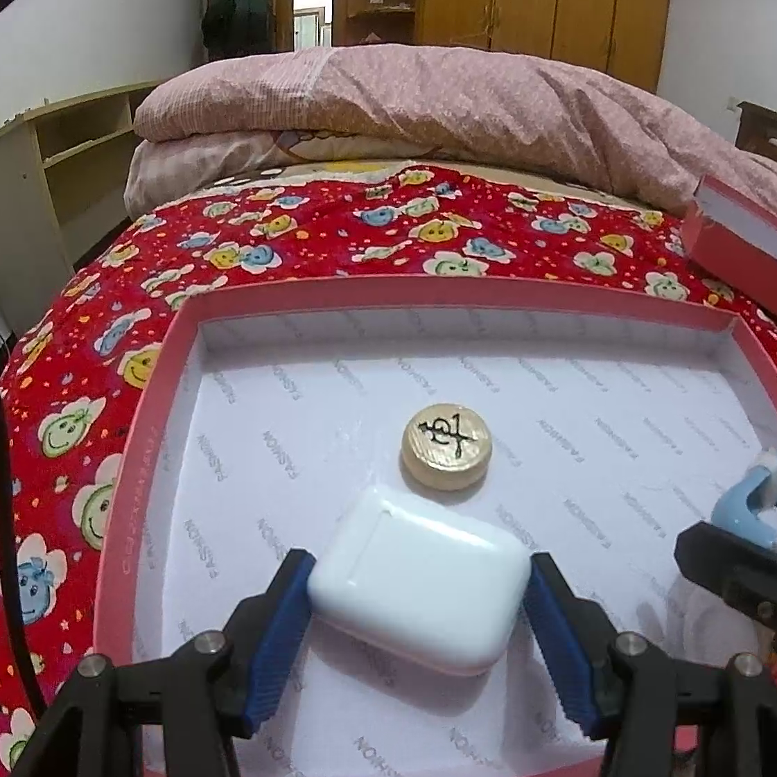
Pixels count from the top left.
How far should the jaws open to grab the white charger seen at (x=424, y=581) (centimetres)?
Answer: I'd estimate 5.2 centimetres.
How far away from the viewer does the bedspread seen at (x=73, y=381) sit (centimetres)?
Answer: It's roughly 16.9 centimetres from the lens.
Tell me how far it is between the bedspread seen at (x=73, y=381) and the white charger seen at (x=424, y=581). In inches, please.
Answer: About 8.1 inches, straight-line.
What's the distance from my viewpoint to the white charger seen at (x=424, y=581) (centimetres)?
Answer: The depth is 10.2 centimetres.
